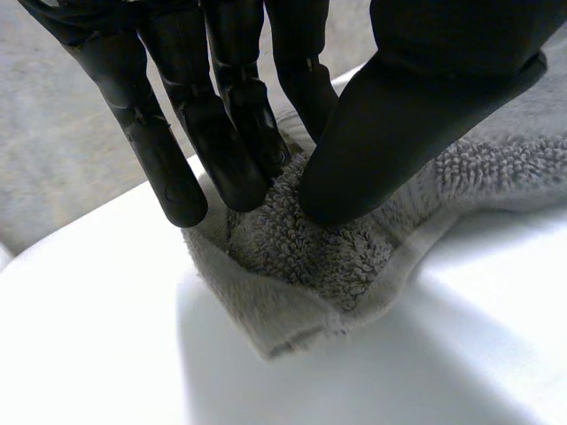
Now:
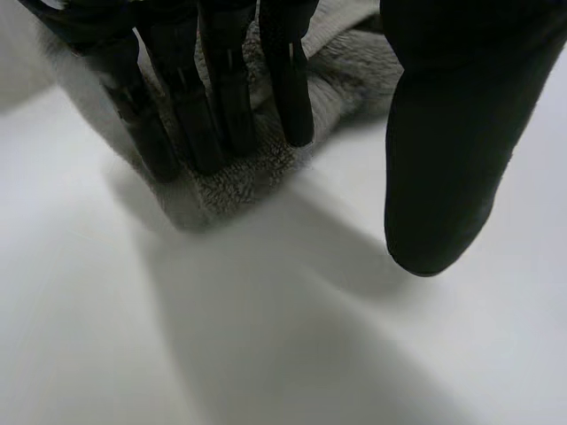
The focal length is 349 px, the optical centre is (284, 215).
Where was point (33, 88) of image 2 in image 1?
[140, 176]
